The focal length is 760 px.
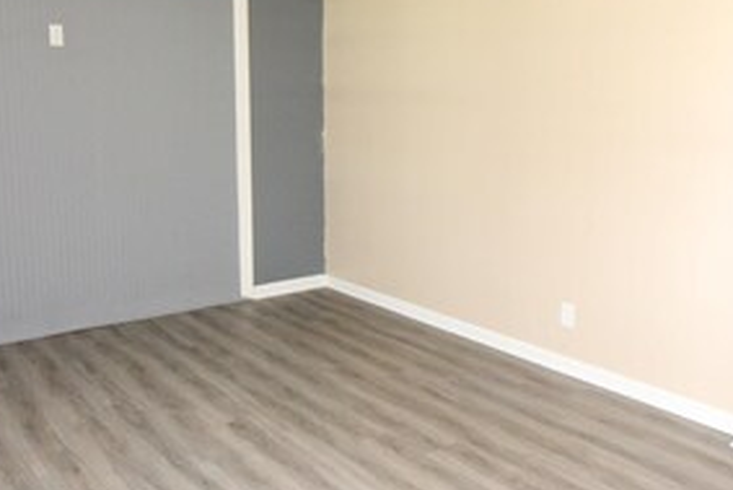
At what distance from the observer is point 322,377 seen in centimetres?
388

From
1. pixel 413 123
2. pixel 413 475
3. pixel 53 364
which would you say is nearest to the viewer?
pixel 413 475

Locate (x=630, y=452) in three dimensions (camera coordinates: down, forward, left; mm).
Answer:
(830, 3132, -1056)

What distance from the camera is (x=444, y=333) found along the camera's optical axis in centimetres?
462

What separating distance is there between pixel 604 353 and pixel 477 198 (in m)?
1.11

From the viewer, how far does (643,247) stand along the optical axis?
354 centimetres

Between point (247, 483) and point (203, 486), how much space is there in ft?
0.53

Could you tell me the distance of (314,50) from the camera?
5.27 meters

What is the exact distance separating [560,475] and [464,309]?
166cm

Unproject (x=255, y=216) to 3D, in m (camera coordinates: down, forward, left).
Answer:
(-0.20, 5.18, 0.77)

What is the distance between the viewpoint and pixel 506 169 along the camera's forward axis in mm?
4146

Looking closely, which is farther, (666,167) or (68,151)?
(68,151)

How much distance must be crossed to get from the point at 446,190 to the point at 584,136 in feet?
3.32

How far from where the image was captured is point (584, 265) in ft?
12.5

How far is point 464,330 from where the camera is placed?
14.8ft

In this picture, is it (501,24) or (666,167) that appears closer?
(666,167)

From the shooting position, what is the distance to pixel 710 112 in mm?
3221

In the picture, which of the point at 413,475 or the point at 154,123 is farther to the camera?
the point at 154,123

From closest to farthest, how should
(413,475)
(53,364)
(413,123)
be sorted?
(413,475) → (53,364) → (413,123)

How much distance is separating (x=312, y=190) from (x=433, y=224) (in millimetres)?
1153

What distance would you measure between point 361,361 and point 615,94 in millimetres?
1856

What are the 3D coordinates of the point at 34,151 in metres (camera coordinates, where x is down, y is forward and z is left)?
(-0.53, 4.22, 1.88)

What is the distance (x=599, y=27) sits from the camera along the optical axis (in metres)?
3.57
